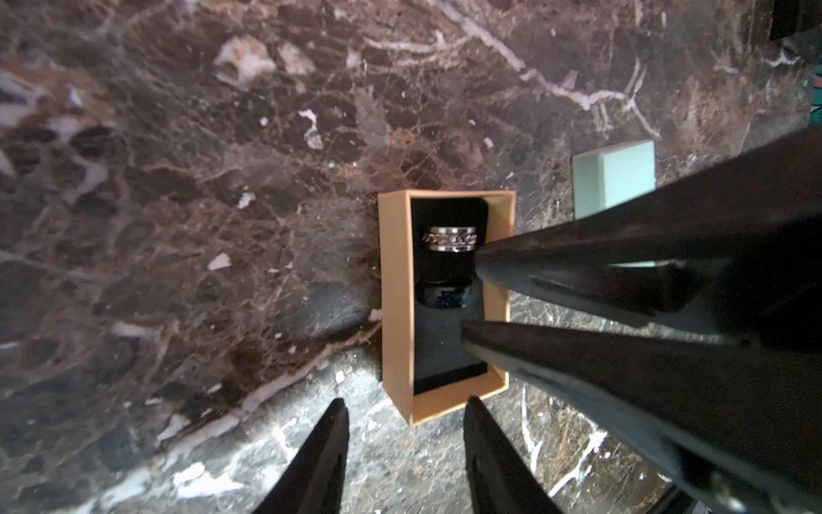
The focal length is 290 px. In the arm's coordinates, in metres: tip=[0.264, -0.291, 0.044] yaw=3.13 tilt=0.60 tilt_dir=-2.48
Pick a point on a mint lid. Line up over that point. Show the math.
Mint lid: pixel (613, 179)
Spot straight below the gripper: (371, 372)
Gap right in the picture ≈ 0.130 m
Gap up in the picture ≈ 0.080 m
Picture right, in the arm's axes = (cos(yaw), sin(yaw)) = (cos(3.13), sin(3.13)) = (-1.000, 0.012)
Picture up, in the arm's axes = (-sin(yaw), cos(yaw)) = (-0.012, -1.000)
Move = gap right × picture right + gap up × picture up = 0.130 × (-1.000, 0.012) + 0.080 × (-0.012, -1.000) = (-0.131, -0.078) m
Target = tip + move = (0.264, -0.291) + (-0.131, -0.078) = (0.133, -0.369) m
Length of the move = √((-0.131)² + (-0.078)²) = 0.152 m
Lined up before the move (within 0.02 m)? 0.152 ≥ 0.02, so no
